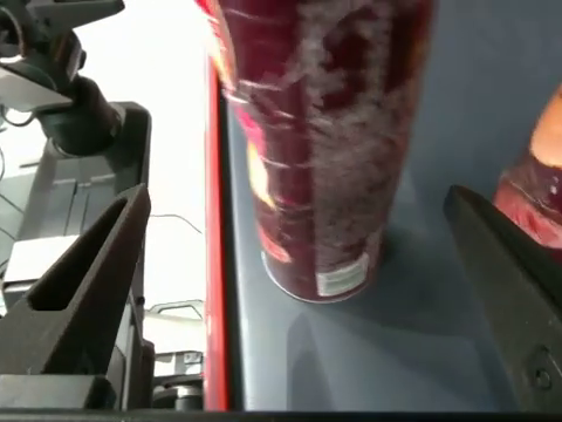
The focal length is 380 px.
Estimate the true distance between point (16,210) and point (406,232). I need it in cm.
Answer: 158.8 centimeters
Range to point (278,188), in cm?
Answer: 11.3 centimeters
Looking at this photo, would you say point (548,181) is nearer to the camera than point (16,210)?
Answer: Yep
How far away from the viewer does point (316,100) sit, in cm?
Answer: 8.0 centimeters
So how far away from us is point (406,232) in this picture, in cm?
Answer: 22.4 centimeters
